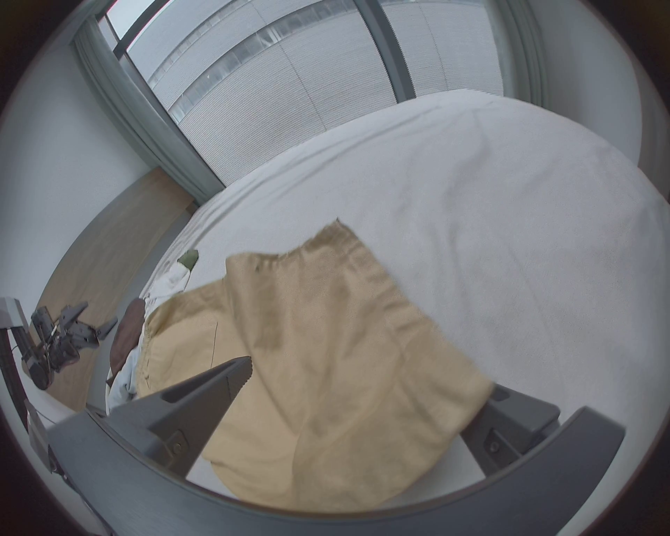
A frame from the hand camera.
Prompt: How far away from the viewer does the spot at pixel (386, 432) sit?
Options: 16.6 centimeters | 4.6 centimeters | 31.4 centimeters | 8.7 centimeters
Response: 8.7 centimeters

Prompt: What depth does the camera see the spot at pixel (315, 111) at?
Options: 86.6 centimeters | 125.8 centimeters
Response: 86.6 centimeters

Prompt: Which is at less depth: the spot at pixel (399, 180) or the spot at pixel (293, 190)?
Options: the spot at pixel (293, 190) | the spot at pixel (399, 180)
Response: the spot at pixel (399, 180)

